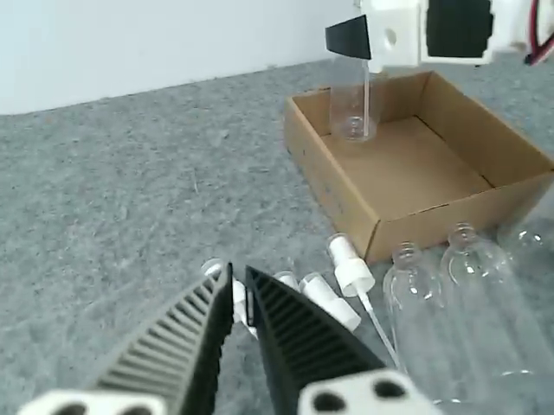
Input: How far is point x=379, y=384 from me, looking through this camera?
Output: ~76 mm.
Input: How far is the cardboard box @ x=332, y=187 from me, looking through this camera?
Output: ~321 mm.
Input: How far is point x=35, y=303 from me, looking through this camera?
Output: ~292 mm.
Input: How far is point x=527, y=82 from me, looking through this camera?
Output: ~485 mm.
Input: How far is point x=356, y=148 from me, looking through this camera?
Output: ~417 mm.
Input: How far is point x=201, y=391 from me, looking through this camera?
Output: ~86 mm.
